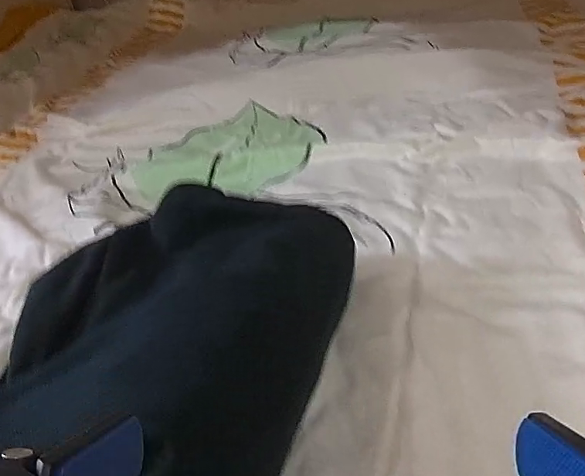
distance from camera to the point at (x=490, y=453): 24 centimetres
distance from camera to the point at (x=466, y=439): 25 centimetres
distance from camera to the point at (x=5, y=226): 56 centimetres
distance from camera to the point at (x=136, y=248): 36 centimetres
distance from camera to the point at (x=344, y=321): 34 centimetres
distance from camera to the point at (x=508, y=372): 28 centimetres
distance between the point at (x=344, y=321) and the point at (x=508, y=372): 10 centimetres
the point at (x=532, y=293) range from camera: 33 centimetres
